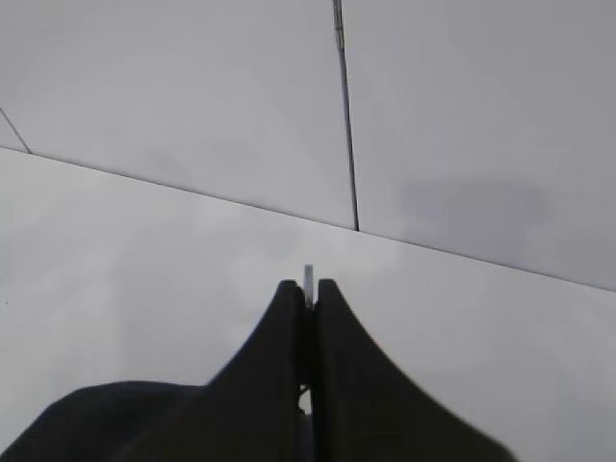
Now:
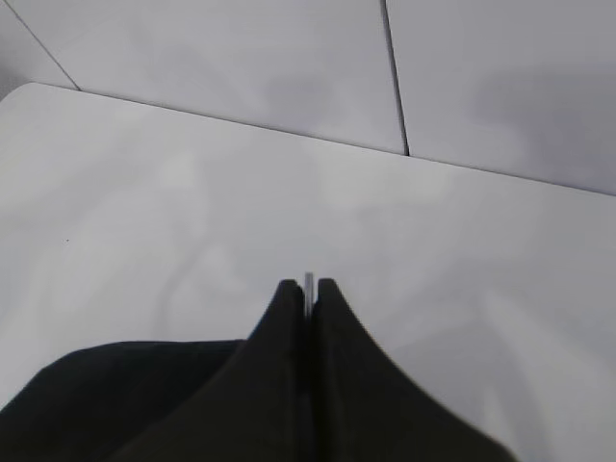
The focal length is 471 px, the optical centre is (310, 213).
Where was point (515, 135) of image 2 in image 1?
[450, 216]
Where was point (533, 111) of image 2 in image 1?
[465, 196]
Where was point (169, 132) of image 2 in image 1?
[124, 198]
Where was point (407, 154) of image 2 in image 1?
[357, 229]
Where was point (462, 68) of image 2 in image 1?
[408, 157]
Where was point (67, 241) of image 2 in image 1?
[5, 302]
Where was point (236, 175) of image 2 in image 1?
[192, 242]
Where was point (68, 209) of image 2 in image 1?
[8, 269]
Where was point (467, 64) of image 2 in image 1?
[412, 154]
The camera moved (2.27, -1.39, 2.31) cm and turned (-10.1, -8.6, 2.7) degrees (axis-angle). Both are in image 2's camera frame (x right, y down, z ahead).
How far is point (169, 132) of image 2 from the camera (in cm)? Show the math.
In image 1: (124, 198)
Lens distortion: small
With the camera's turn undone = (124, 198) rotated by (10.1, 8.6, -2.7) degrees = (197, 123)
Disparity in x = 197 - 169 = 28 px
Pixels from centre = 197 - 310 = -113 px
Depth = (focal length * move right - pixels from centre * move ahead) / disparity = (471 * 2.27 - (-113) * 2.31) / 28 = (1069.17 - (-261.03)) / 28 = 1330.2 / 28 = 47.5 cm
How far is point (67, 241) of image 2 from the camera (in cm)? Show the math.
In image 1: (5, 302)
Lens distortion: small
With the camera's turn undone = (5, 302) rotated by (10.1, 8.6, -2.7) degrees = (104, 226)
Disparity in x = 104 - 67 = 37 px
Pixels from centre = 104 - 310 = -206 px
Depth = (focal length * move right - pixels from centre * move ahead) / disparity = (471 * 2.27 - (-206) * 2.31) / 37 = (1069.17 - (-475.86)) / 37 = 1545.03 / 37 = 41.8 cm
